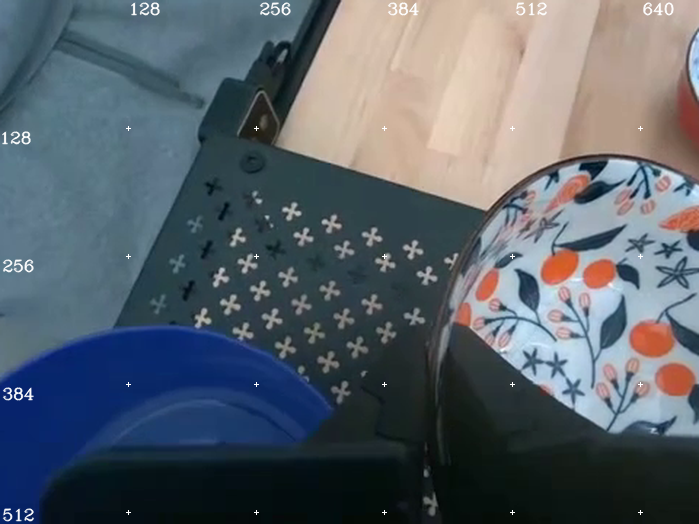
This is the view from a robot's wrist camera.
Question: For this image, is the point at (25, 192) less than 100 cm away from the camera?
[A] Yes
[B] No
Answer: [A] Yes

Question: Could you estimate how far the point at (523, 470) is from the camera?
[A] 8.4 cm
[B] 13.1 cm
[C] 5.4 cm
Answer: [C] 5.4 cm

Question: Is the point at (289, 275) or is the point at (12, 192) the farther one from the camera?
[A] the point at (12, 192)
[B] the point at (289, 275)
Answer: [A] the point at (12, 192)

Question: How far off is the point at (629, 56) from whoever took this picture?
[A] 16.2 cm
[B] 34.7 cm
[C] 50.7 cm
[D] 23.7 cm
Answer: [B] 34.7 cm

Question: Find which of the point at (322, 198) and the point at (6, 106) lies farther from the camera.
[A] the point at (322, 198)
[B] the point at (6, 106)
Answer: [B] the point at (6, 106)

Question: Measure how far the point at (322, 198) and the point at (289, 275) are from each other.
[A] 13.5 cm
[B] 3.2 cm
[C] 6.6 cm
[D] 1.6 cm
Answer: [B] 3.2 cm

